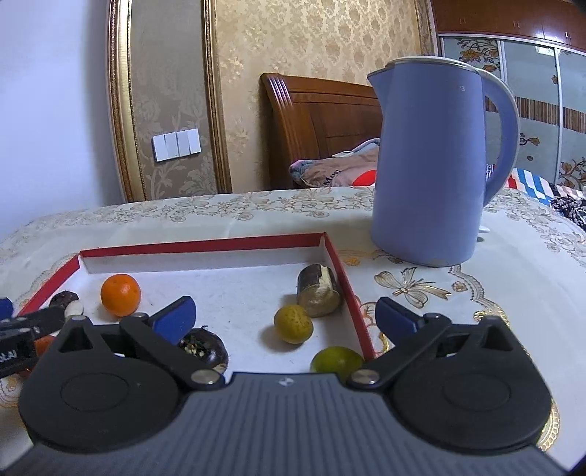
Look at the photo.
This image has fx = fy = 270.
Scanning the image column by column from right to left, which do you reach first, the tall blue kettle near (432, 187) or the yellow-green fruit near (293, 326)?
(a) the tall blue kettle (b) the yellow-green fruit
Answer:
a
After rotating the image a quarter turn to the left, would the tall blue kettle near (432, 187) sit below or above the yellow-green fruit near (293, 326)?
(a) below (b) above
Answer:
b
